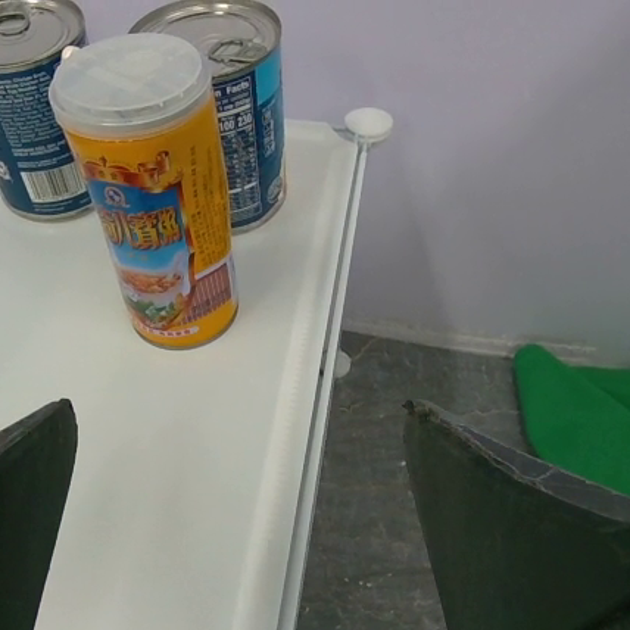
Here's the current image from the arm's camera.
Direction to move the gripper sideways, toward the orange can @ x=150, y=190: left.
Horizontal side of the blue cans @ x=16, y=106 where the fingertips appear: right
